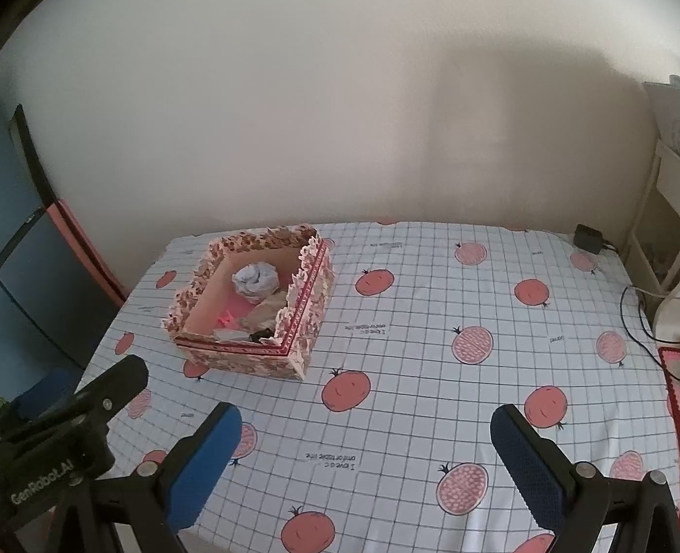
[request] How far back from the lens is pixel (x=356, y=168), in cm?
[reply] 69.1 centimetres
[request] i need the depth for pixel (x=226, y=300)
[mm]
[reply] 609 millimetres
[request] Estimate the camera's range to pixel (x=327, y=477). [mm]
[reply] 326 millimetres
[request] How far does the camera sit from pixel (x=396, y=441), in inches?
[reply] 13.5 inches
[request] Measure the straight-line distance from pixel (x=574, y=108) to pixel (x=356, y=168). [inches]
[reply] 20.7 inches
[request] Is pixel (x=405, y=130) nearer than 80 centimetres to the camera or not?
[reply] Yes
